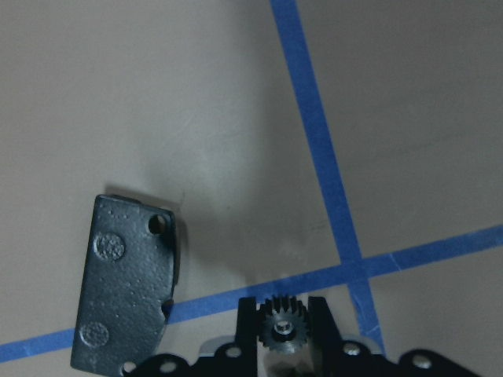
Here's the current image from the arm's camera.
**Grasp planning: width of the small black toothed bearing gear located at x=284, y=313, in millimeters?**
19 millimetres.

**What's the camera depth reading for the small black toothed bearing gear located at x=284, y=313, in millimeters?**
145 millimetres.

